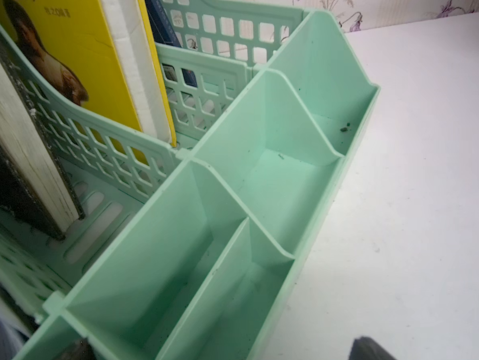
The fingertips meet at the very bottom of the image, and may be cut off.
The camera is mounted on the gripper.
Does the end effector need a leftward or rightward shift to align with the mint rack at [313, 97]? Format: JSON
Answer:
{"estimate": "right"}
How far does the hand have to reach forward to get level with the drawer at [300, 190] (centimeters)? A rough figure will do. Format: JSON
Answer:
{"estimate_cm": 11}
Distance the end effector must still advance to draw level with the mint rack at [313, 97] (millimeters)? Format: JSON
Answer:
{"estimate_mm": 201}
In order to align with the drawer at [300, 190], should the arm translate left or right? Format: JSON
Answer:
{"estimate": "right"}
